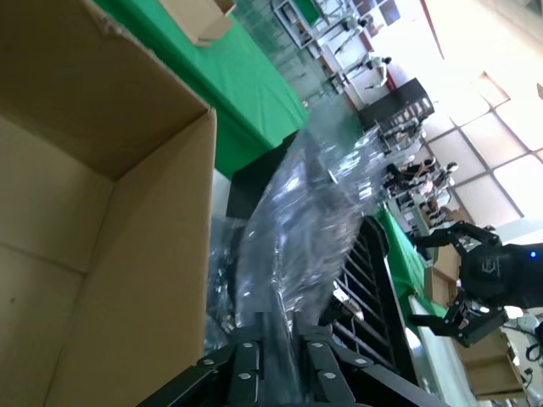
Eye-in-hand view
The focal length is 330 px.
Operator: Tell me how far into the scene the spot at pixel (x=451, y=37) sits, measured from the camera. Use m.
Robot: 7.297 meters
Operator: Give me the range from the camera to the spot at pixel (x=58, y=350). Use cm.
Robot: 26.6 centimeters
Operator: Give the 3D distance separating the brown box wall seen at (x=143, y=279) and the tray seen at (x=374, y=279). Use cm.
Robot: 51.6 centimeters
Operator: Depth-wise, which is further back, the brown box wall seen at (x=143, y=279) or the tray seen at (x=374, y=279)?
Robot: the tray
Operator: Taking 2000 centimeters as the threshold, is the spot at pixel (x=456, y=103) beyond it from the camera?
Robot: no
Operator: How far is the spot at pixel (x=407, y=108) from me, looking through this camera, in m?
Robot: 7.353 meters
